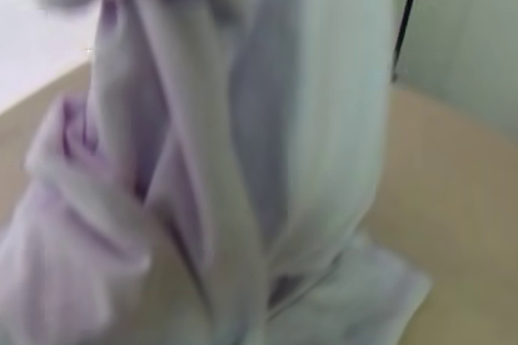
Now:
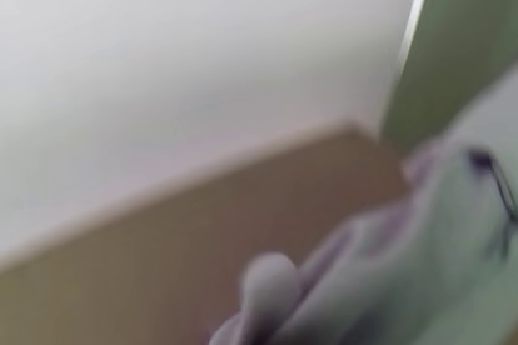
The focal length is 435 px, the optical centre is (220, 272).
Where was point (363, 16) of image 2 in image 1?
out of view
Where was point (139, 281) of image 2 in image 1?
out of view
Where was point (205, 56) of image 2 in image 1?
out of view
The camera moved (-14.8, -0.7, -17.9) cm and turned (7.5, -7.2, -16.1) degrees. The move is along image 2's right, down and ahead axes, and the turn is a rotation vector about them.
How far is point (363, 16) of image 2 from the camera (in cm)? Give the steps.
In image 1: out of view, so can't triangulate
Depth by eye ≈ 62.9 cm
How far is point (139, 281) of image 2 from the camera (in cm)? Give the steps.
In image 1: out of view, so can't triangulate
Depth by eye ≈ 42.4 cm
